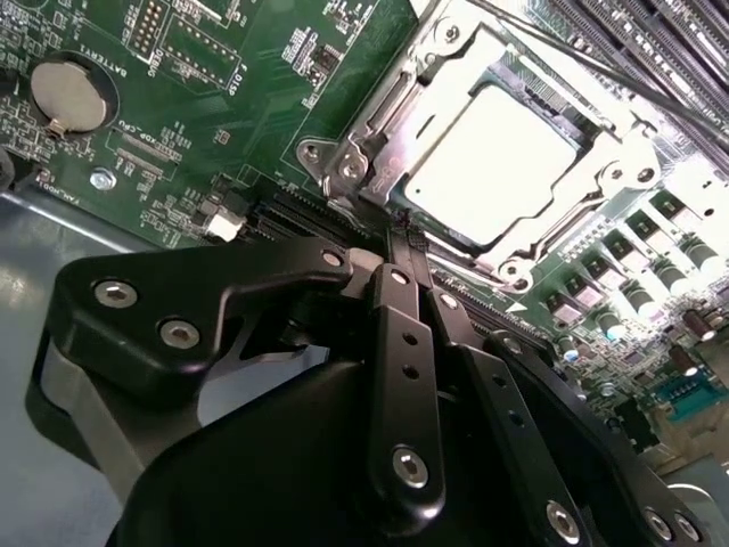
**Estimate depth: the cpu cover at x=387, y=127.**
13.2 centimetres.

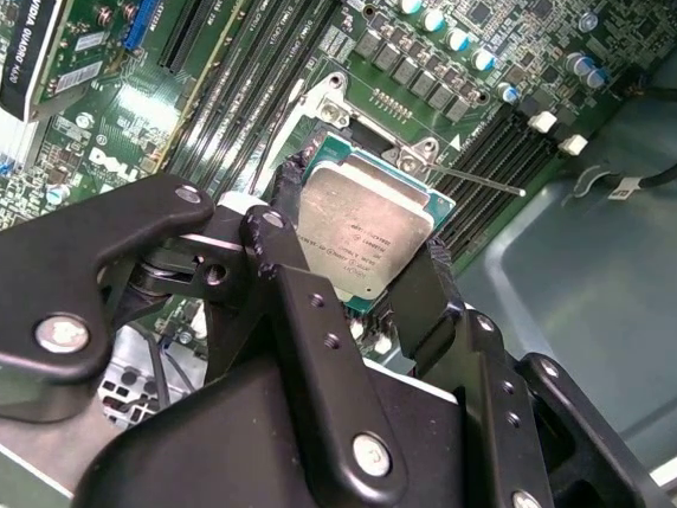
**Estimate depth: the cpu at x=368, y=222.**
14.4 centimetres.

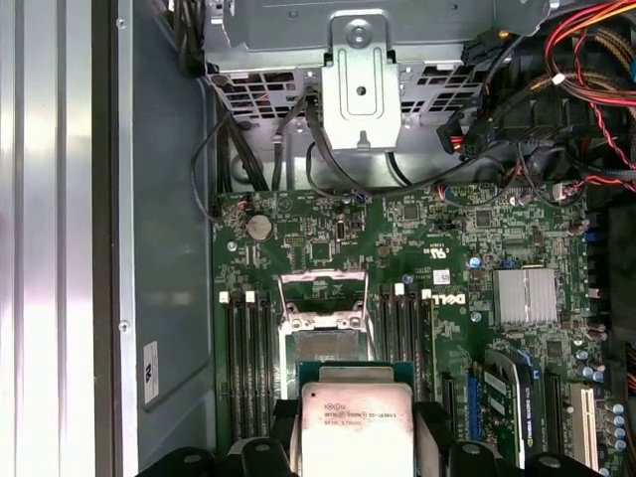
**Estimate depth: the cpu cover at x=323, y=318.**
31.1 centimetres.

